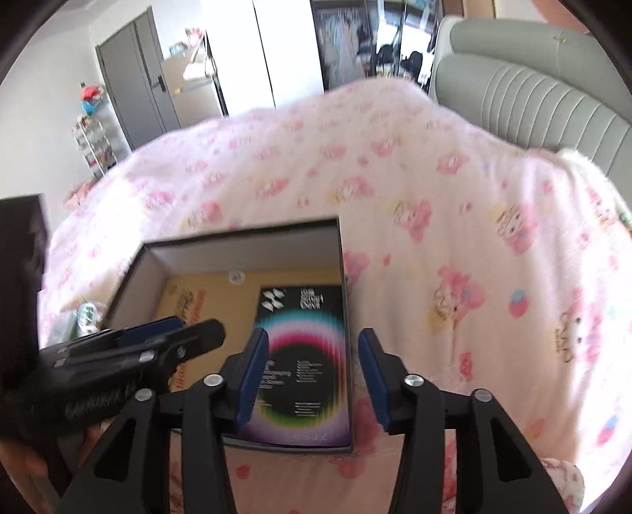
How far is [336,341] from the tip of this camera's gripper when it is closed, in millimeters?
122

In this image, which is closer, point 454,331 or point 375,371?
point 375,371

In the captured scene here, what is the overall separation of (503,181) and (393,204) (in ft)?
0.694

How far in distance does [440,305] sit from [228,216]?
1.324 ft

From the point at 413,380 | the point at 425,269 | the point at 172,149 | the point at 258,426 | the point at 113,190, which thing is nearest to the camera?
the point at 413,380

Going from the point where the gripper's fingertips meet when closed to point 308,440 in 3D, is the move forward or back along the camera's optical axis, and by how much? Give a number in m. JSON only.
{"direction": "forward", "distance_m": 0.050}

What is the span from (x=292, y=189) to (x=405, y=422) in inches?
18.83

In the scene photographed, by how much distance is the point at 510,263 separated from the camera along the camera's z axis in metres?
0.233

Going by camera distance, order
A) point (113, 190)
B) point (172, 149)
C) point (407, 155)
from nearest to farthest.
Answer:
point (407, 155)
point (113, 190)
point (172, 149)

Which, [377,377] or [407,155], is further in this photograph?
[407,155]

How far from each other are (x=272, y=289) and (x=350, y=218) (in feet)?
0.618

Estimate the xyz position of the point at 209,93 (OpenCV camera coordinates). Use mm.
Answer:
(-821, -1406, 1444)

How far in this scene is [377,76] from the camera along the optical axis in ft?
4.498

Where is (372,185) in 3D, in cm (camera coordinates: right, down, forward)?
(11.7, -16.3, 44.4)

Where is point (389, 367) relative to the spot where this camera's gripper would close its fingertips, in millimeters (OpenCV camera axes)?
(28, 0, -46)

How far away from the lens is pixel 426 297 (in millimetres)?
279

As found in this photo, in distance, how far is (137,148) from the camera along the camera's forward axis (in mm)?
2058

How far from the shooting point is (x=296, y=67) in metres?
1.306

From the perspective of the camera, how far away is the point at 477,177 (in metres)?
0.339

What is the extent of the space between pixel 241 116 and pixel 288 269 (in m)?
0.938

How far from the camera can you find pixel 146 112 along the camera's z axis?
175.5 centimetres

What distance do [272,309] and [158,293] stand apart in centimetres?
20.4

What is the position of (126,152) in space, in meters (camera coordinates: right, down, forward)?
(-2.154, -1.365, 1.961)

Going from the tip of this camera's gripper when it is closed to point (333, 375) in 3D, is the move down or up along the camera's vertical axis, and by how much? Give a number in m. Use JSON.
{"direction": "down", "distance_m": 0.066}

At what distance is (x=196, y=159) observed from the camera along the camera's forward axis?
698 millimetres

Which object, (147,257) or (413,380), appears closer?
(413,380)

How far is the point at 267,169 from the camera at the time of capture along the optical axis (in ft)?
1.842
